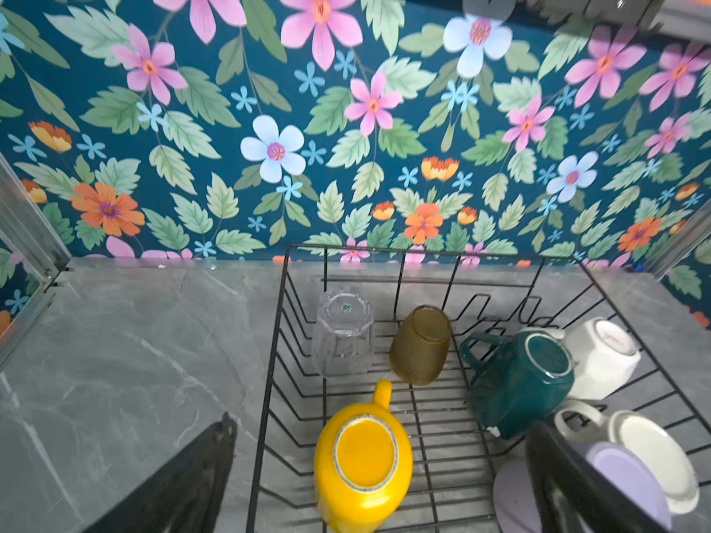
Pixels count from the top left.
<question>If I want the fingers aimed exactly at the lilac tumbler, how do I shift them without going forward?</question>
<answer>19 centimetres to the right / 14 centimetres down</answer>
<question>TCP to the cream mug at (649, 452), side/vertical/depth components?</question>
<answer>26 centimetres to the right / 19 centimetres down / 12 centimetres forward</answer>
<question>Looking at the gripper, is the yellow mug at (362, 461) off to its left or its right?</question>
<answer>Left</answer>
<question>closest to fingertips? the dark-green mug at (519, 383) / the white mug at (602, 355)</question>
<answer>The dark-green mug</answer>
<question>If the gripper moves 10 centimetres in the direction it points, is it still short of the lilac tumbler, or not? Reply YES or NO.</question>
<answer>NO</answer>
<question>Let me know the depth of the yellow mug at (362, 461).</question>
<answer>23 centimetres</answer>
